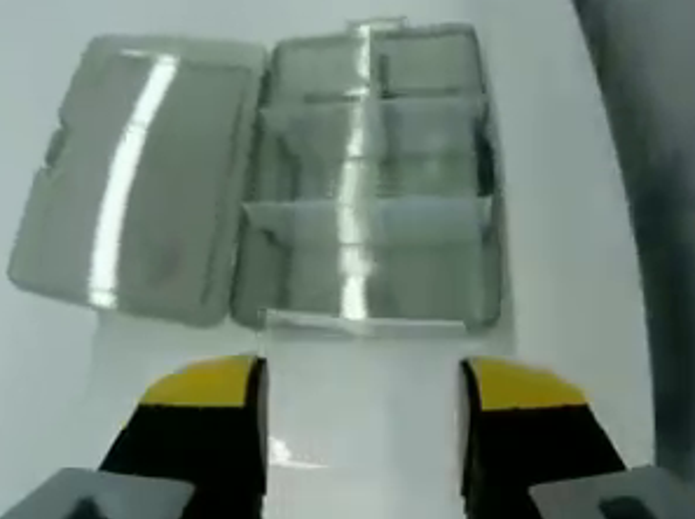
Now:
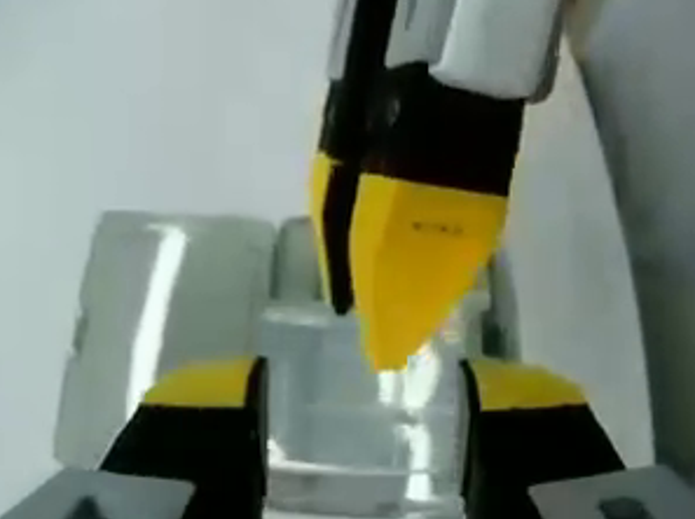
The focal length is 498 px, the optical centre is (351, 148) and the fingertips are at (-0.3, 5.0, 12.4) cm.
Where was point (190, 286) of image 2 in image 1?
[176, 105]
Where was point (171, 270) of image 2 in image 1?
[158, 90]
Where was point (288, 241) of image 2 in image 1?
[282, 63]
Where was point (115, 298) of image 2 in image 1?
[98, 114]
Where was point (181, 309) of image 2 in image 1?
[165, 124]
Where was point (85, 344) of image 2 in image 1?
[59, 158]
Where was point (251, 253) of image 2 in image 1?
[241, 74]
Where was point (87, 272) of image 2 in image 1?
[70, 90]
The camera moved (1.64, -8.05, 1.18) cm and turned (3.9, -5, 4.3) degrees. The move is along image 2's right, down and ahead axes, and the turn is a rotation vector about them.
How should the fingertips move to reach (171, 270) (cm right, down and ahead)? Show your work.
In image 1: (158, 90)
Lens distortion: too large to triangulate
Depth by eye ≈ 27.8 cm
Right of the camera ≈ -10.8 cm
Down from the camera ≈ 7.3 cm
Offset = (right, down, depth) - fingertips = (-10.8, 7.3, 27.8) - (-0.3, 5.0, 12.4) = (-10.5, 2.3, 15.4) cm
Between the fingers? no
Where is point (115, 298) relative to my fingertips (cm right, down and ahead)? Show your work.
In image 1: (98, 114)
Lens distortion: too large to triangulate
Depth by eye ≈ 26.4 cm
Right of the camera ≈ -14.1 cm
Down from the camera ≈ 9.0 cm
Offset = (right, down, depth) - fingertips = (-14.1, 9.0, 26.4) - (-0.3, 5.0, 12.4) = (-13.8, 4.0, 14.0) cm
Between the fingers? no
